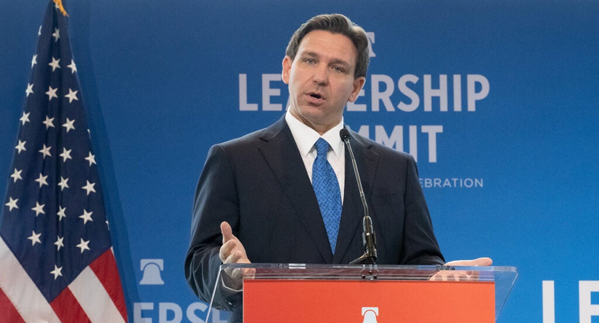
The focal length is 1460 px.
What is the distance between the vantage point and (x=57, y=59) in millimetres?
7395

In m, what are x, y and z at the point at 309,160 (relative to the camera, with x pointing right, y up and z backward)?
(0.03, 0.00, -4.68)

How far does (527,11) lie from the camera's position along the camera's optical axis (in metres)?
7.91

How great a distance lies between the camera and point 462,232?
7703 millimetres

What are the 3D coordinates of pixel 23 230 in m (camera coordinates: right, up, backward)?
(-1.32, -0.33, -7.03)

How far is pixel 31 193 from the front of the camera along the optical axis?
7.09 metres

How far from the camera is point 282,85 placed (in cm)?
773

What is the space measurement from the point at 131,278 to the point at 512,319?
6.47ft

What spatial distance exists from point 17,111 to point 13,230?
2.53 feet

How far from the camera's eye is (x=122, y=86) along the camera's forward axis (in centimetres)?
764

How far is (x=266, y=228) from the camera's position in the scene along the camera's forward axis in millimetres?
4387

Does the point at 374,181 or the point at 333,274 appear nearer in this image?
the point at 333,274

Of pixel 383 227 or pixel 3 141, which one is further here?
pixel 3 141

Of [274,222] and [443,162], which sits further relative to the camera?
[443,162]

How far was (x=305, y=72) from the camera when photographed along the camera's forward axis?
4.80m

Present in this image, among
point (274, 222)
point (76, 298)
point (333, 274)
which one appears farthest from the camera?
point (76, 298)

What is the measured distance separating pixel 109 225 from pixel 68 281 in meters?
0.46

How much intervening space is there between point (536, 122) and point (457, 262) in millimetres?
4429

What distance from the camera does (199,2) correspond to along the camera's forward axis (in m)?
7.79

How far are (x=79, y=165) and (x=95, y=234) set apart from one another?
0.36m

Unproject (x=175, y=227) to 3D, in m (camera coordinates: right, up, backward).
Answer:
(-0.64, -0.34, -7.56)

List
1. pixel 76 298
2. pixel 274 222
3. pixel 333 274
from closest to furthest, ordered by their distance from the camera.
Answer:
pixel 333 274
pixel 274 222
pixel 76 298

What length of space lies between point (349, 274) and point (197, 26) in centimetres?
492
